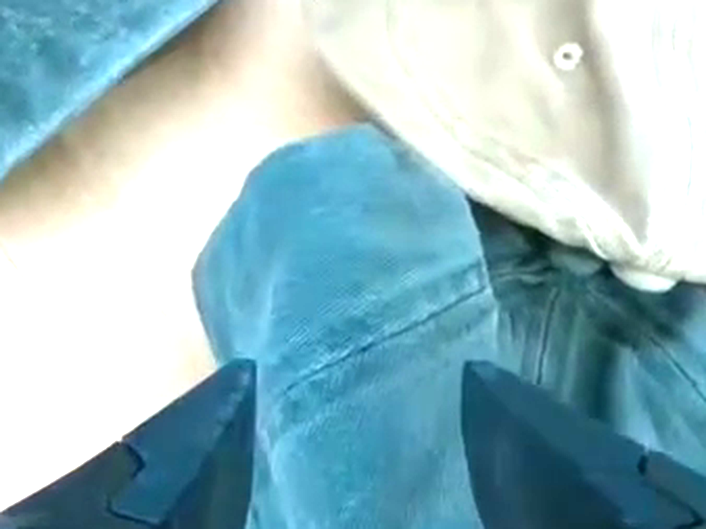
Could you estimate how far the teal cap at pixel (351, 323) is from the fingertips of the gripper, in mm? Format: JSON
{"value_mm": 20}
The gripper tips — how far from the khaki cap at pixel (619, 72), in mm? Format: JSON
{"value_mm": 131}
